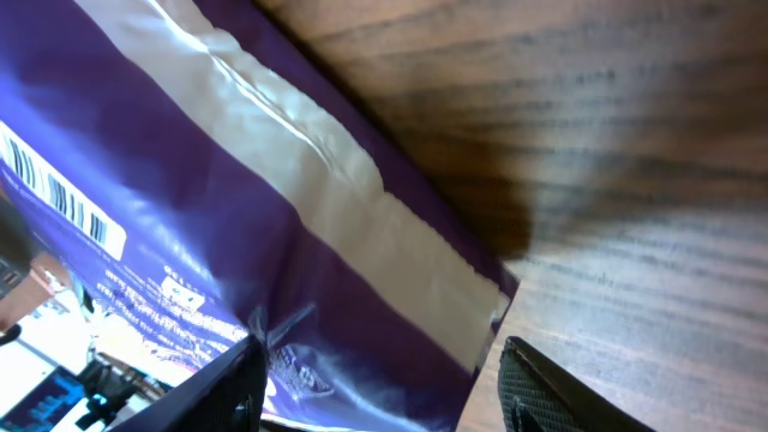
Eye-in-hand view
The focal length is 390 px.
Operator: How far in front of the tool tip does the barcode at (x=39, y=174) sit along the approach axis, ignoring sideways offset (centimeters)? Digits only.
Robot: 1.0
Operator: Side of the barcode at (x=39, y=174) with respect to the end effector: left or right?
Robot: left
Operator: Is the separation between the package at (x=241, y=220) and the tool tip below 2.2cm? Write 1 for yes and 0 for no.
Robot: 0
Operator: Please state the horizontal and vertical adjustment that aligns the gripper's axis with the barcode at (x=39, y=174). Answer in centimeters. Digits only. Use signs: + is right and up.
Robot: (-7.7, 4.3)
